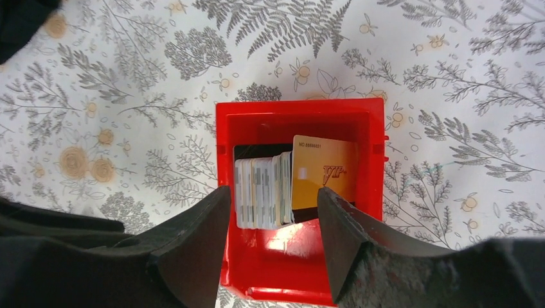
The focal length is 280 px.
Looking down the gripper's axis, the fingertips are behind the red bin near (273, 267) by 0.010 m.
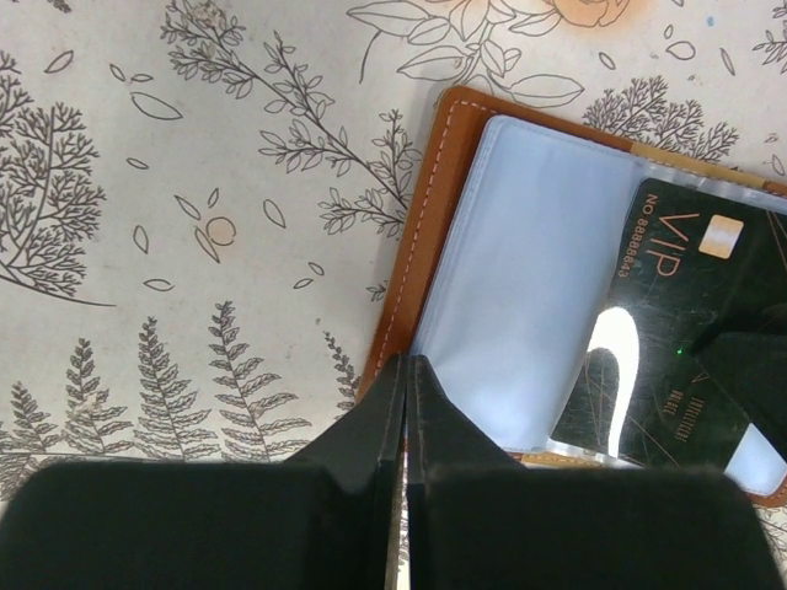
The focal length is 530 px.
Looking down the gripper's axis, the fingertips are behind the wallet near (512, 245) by 0.023 m.
